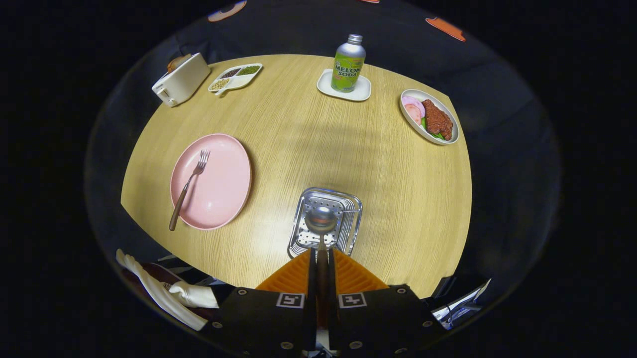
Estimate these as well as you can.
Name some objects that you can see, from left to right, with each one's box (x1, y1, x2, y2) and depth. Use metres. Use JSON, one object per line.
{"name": "fork", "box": [169, 150, 210, 231], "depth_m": 0.266}
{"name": "pink plate", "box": [170, 133, 251, 230], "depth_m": 0.260}
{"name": "white divided dish", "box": [208, 63, 263, 92], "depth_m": 0.316}
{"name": "white divided dish", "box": [317, 69, 371, 101], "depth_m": 0.339}
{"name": "brown meat", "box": [422, 99, 453, 141], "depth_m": 0.303}

